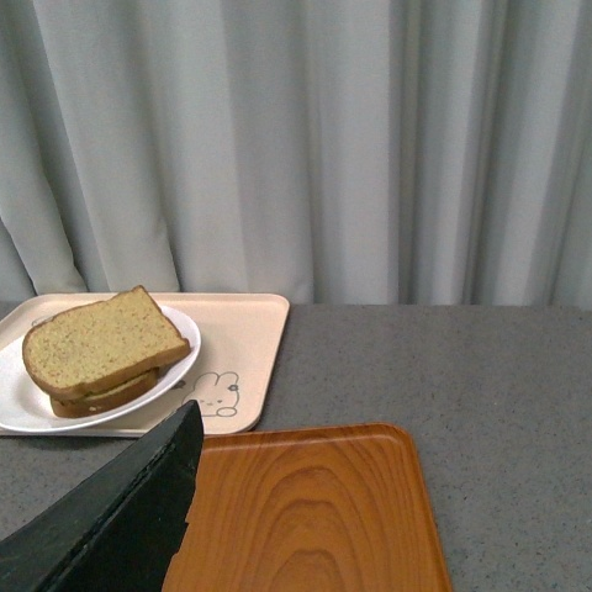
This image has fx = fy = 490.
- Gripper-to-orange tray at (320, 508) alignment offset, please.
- 37 millimetres left; 282 millimetres down
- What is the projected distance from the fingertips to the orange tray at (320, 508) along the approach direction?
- 190 millimetres
